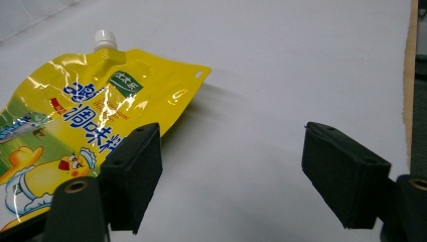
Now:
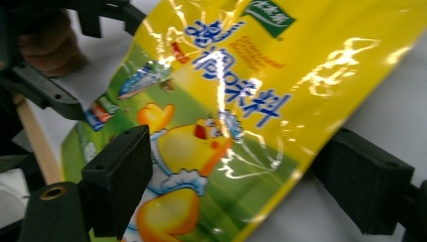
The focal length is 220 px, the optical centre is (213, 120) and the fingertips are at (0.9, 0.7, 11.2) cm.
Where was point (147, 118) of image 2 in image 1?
[18, 158]
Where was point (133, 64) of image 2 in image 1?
[12, 114]
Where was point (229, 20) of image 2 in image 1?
[98, 84]
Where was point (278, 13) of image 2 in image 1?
[131, 82]
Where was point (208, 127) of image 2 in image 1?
[71, 162]
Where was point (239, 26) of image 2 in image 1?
[101, 90]
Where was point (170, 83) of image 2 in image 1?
[42, 130]
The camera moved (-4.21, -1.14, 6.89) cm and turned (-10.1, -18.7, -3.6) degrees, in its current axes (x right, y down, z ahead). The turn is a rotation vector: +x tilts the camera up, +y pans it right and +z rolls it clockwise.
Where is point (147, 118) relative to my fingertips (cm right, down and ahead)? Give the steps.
In image 1: (18, 158)
Lens distortion: small, but the parallax is too slight for a reliable depth
Depth ≈ 13.0 cm
Right of the camera = (x − centre x) × depth / focal length = (147 − 213) × 13.0 / 220 = -3.9 cm
Down from the camera = (y − centre y) × depth / focal length = (118 − 120) × 13.0 / 220 = -0.1 cm
Offset = (right, down, depth) − fingertips = (-3.9, -0.1, 13.0) − (0.9, 0.7, 11.2) = (-4.8, -0.8, 1.8) cm
Between the fingers? no
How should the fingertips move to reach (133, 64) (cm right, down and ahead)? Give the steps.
In image 1: (12, 114)
Lens distortion: small, but the parallax is too slight for a reliable depth
Depth ≈ 15.6 cm
Right of the camera = (x − centre x) × depth / focal length = (133 − 213) × 15.6 / 220 = -5.7 cm
Down from the camera = (y − centre y) × depth / focal length = (64 − 120) × 15.6 / 220 = -4.0 cm
Offset = (right, down, depth) − fingertips = (-5.7, -4.0, 15.6) − (0.9, 0.7, 11.2) = (-6.6, -4.7, 4.4) cm
Between the fingers? no
